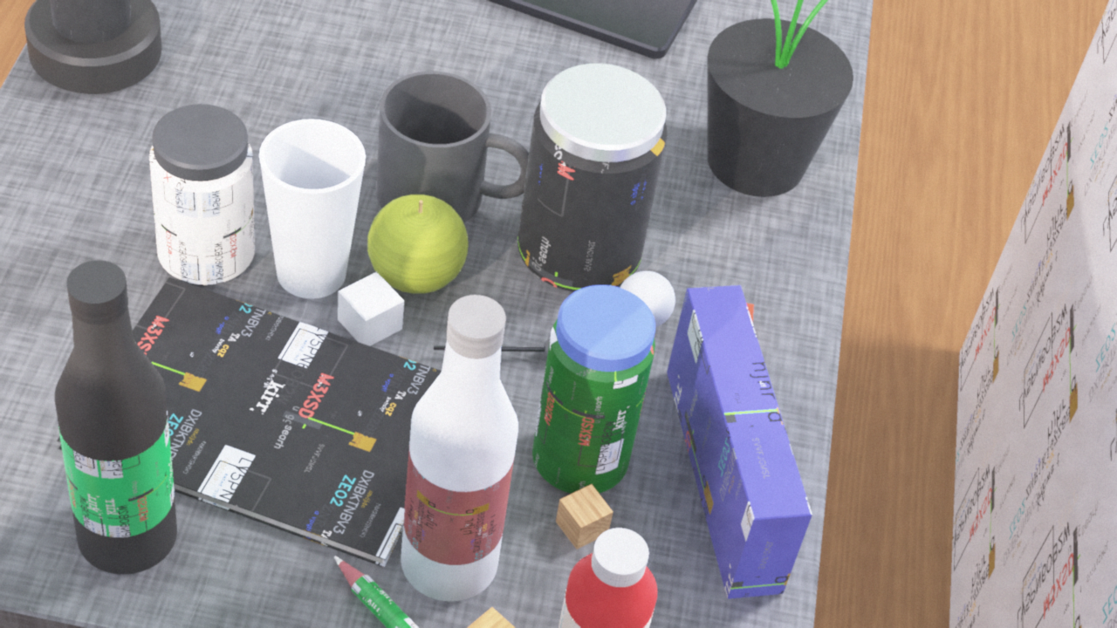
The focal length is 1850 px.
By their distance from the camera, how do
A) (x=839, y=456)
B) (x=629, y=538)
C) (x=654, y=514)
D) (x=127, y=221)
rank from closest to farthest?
1. (x=629, y=538)
2. (x=654, y=514)
3. (x=127, y=221)
4. (x=839, y=456)

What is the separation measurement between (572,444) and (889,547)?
0.97 meters

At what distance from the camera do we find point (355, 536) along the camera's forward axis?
3.713ft

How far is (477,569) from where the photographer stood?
1.10 metres

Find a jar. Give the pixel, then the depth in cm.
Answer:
(202, 194), 119.0 cm

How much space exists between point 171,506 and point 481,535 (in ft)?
0.61

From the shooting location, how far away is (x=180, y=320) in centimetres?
122.8

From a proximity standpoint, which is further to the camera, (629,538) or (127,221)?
(127,221)

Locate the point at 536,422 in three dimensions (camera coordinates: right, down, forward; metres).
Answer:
(-0.015, 0.072, 1.216)

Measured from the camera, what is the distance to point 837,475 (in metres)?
2.08

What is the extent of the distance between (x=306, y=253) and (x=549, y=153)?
175 mm

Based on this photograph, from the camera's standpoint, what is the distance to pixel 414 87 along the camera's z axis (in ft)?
4.30

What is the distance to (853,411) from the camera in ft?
7.04

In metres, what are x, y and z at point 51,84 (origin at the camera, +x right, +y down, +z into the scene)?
(-0.376, -0.171, 1.369)

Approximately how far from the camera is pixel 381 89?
55.52 inches

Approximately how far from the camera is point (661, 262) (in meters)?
1.32

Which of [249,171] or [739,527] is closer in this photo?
[739,527]

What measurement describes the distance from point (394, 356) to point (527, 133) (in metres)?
0.25
